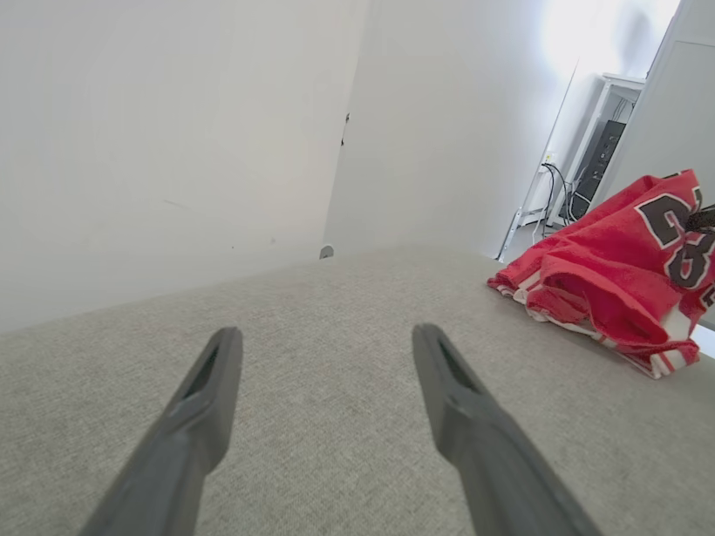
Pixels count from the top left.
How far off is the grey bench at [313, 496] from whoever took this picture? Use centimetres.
17.3cm
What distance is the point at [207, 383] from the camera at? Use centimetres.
8.3cm
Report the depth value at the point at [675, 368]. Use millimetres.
341mm
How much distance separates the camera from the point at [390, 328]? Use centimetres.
30.7cm
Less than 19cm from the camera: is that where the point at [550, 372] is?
Nope
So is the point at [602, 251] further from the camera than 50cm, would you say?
Nope
